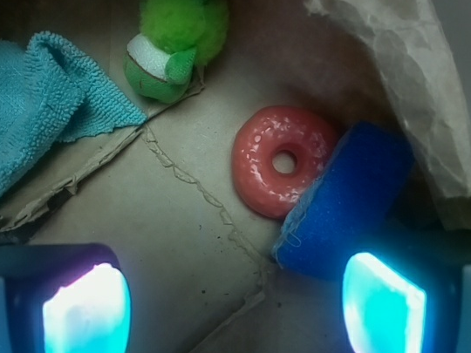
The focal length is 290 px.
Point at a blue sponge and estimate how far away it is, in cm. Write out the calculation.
Pixel: (348, 203)
Edge pixels: (298, 271), (394, 135)
Size in the image = √((394 − 298)² + (271 − 135)²) = 166 px
True size ≈ 6.5 cm
Depth = focal length × true size ÷ size in the image = 290 × 6.5 ÷ 166 = 11.4 cm
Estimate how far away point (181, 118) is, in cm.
14.8
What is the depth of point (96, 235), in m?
0.135
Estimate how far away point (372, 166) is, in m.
0.109
